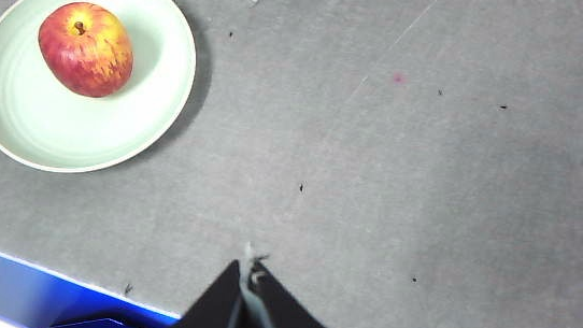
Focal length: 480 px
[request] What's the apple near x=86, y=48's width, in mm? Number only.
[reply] 67
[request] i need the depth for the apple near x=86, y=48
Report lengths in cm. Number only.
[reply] 38.1
